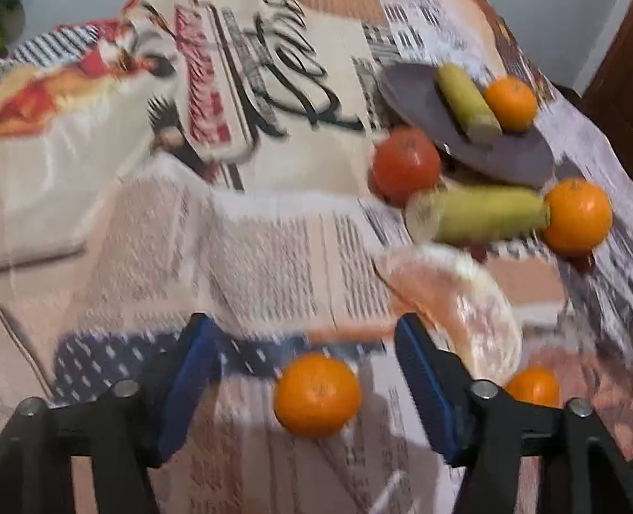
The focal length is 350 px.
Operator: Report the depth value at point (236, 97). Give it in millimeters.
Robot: 267 millimeters
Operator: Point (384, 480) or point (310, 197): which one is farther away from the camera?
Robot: point (310, 197)
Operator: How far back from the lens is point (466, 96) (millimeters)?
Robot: 281 millimeters
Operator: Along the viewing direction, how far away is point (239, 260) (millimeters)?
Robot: 193 millimeters
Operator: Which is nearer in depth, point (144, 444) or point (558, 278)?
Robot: point (144, 444)
